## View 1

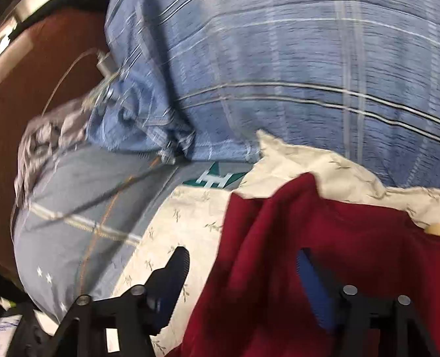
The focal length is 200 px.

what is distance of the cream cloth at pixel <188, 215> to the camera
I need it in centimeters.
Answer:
25
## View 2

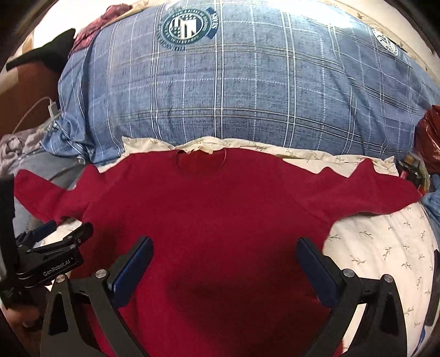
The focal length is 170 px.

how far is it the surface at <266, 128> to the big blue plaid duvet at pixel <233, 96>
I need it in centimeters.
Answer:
10
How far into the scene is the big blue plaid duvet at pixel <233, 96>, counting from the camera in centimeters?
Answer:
32
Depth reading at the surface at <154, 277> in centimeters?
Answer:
16
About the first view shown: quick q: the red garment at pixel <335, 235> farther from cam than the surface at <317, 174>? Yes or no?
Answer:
No
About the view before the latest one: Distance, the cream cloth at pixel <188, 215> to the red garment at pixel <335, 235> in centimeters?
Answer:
18
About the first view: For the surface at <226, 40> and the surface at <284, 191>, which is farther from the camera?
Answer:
surface at <226, 40>
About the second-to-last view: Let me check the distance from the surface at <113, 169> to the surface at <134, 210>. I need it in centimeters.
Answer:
8
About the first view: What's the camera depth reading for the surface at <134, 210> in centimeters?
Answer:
32
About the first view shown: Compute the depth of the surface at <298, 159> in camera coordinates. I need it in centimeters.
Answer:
21
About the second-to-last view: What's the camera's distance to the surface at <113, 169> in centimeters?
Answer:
32
